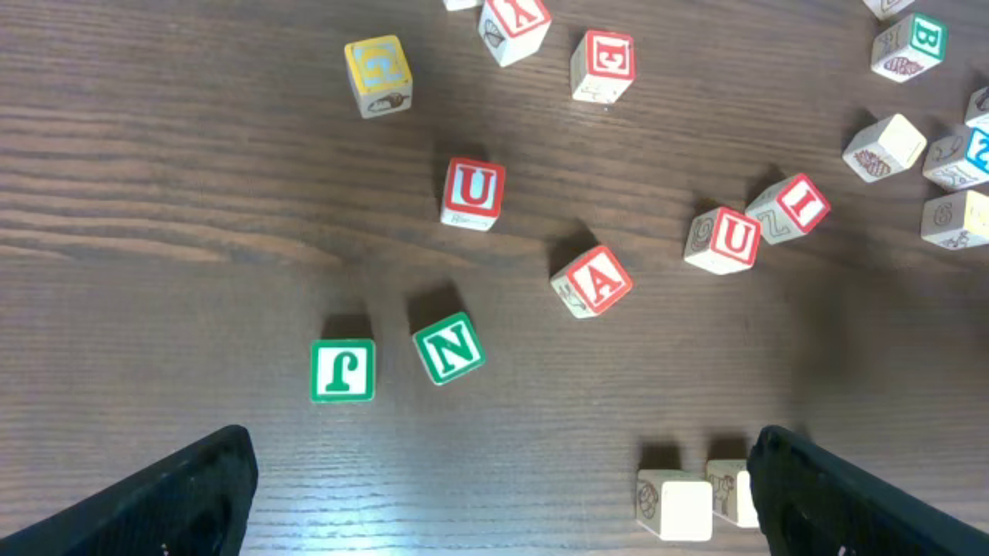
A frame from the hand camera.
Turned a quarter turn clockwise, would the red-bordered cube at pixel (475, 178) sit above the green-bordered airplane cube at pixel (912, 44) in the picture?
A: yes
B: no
A
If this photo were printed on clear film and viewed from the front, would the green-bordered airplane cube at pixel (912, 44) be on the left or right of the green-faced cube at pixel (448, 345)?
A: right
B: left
A
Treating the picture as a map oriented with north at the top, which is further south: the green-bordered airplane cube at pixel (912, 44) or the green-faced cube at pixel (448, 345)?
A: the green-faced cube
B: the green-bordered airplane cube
A
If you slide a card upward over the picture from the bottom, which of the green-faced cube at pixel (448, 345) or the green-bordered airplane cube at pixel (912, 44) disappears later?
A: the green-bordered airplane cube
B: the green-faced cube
A
